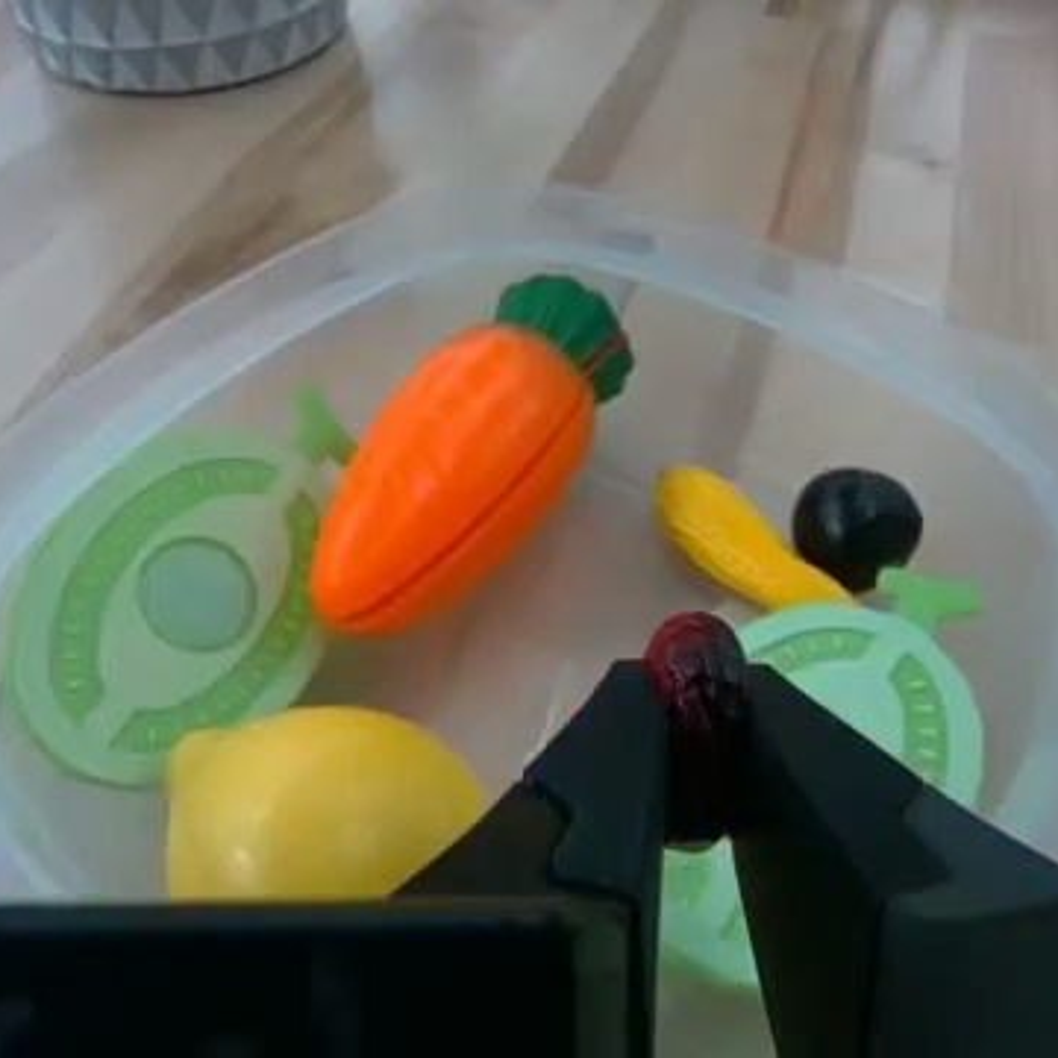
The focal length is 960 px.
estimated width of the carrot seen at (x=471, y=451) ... 4.0 cm
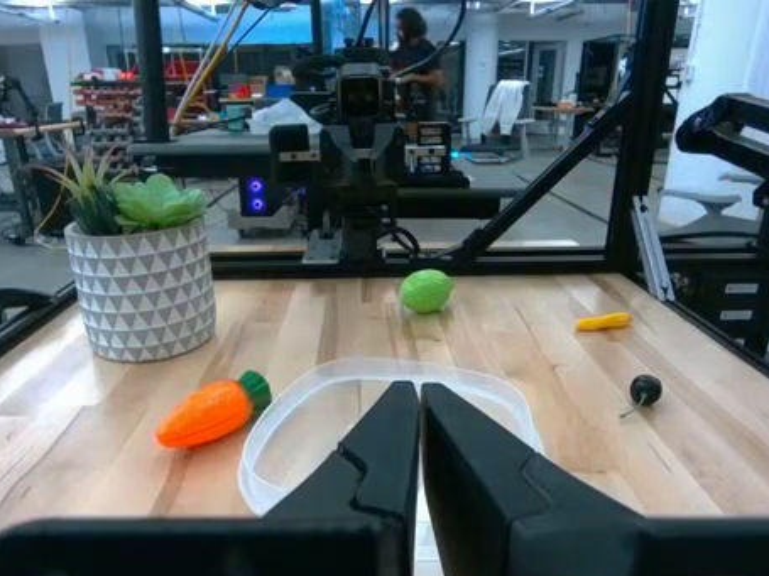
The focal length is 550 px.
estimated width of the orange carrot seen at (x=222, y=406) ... 3.9 cm
